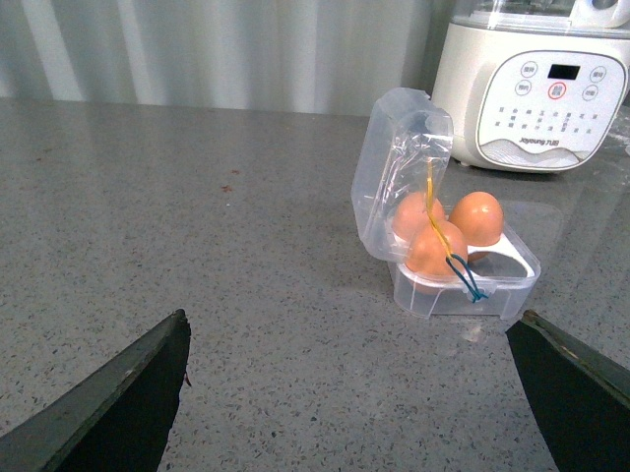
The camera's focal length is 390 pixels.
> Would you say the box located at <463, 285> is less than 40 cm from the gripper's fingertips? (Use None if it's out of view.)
Yes
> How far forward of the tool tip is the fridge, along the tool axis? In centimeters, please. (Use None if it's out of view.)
None
